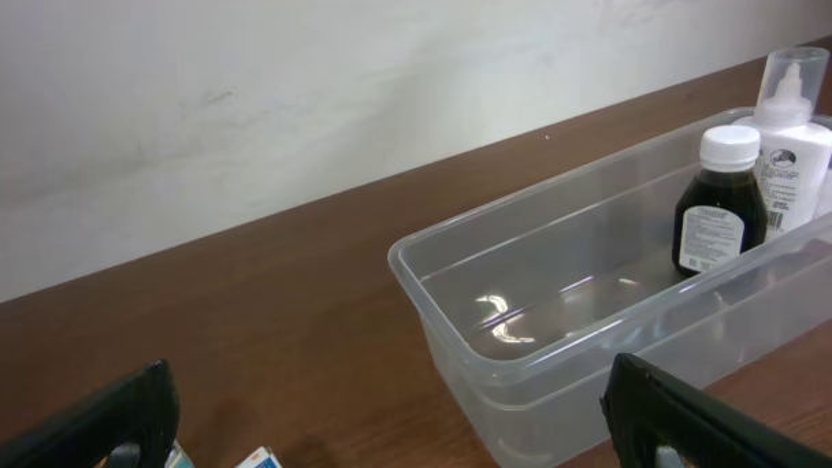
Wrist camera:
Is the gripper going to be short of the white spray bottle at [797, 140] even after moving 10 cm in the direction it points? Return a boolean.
true

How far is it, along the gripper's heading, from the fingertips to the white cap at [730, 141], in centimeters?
20.2

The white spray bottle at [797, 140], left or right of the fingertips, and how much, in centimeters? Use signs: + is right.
27.3

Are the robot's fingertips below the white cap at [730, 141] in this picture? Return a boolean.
true

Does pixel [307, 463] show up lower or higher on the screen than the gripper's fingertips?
lower

